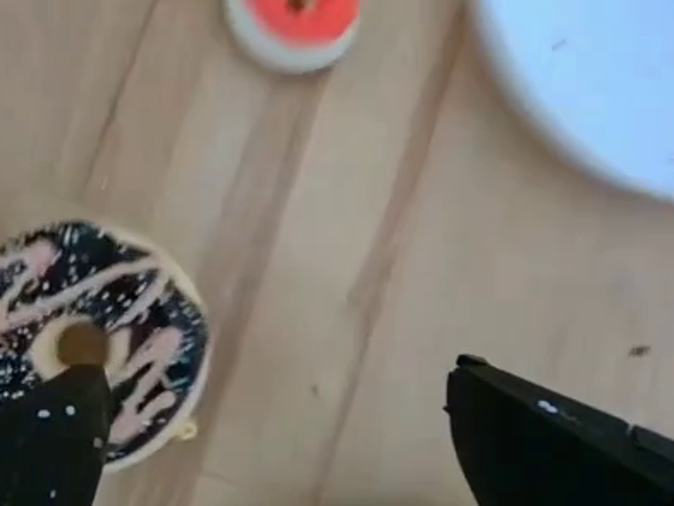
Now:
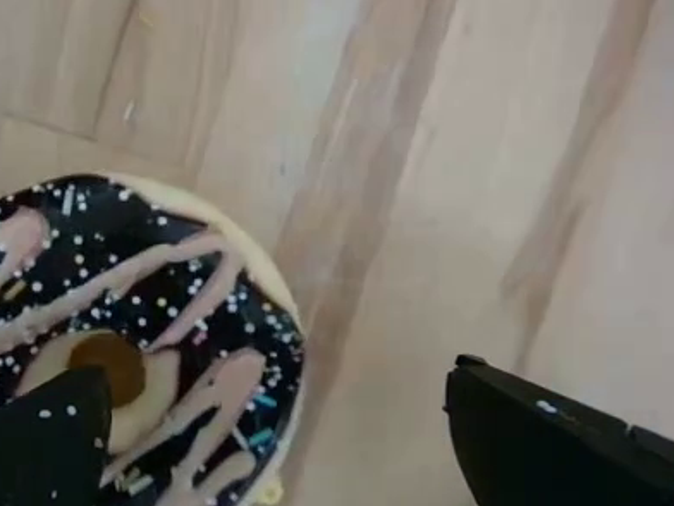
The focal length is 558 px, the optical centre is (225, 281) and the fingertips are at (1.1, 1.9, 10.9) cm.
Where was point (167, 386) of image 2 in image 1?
[122, 350]
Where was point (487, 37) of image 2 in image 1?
[332, 149]
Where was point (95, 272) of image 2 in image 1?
[82, 278]
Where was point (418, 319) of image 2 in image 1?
[291, 323]
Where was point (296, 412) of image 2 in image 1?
[203, 370]
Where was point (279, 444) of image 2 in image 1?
[192, 388]
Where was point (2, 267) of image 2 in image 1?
[25, 273]
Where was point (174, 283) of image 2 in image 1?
[129, 286]
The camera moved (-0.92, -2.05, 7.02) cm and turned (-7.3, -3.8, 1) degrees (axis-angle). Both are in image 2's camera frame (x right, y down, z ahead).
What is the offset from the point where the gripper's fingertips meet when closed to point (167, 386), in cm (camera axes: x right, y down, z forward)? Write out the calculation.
In image 1: (122, 350)
Lens distortion: small
Corrected for the turn = (122, 350) rotated by (7.3, 3.8, -1) degrees = (161, 280)
Parallax in y = 280 − 386 = -106 px
Pixels from centre = 280 − 281 = -1 px
Depth = (focal length × move down − pixels from centre × move ahead) / parallax = (558 × (-2.05) − (-1) × 7.02) / (-106) = (-1143.9 − (-7.02)) / (-106) = -1136.88 / (-106) = 10.7 cm
Right of the camera = (x − centre x) × depth / focal length = (167 − 225) × 10.7 / 558 = -1.1 cm
Down from the camera = (y − centre y) × depth / focal length = (386 − 281) × 10.7 / 558 = 2.0 cm
From the fingertips = (right, down, depth) − fingertips = (-1.1, 2.0, 10.7) − (1.1, 1.9, 10.9) = (-2.2, 0.1, -0.2) cm
Between the fingers? maybe
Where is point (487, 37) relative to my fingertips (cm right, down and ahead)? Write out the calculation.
In image 1: (332, 149)
Lens distortion: small
Corrected for the turn = (332, 149) rotated by (7.3, 3.8, -1) degrees = (373, 66)
Parallax in x = 373 − 487 = -114 px
Pixels from centre = 373 − 225 = 148 px
Depth = (focal length × move right − pixels from centre × move ahead) / parallax = (558 × (-0.92) − 148 × 7.02) / (-114) = (-513.36 − 1038.96) / (-114) = -1552.32 / (-114) = 13.6 cm
Right of the camera = (x − centre x) × depth / focal length = (487 − 225) × 13.6 / 558 = 6.4 cm
Down from the camera = (y − centre y) × depth / focal length = (37 − 281) × 13.6 / 558 = -5.9 cm
From the fingertips = (right, down, depth) − fingertips = (6.4, -5.9, 13.6) − (1.1, 1.9, 10.9) = (5.3, -7.8, 2.7) cm
Between the fingers? no
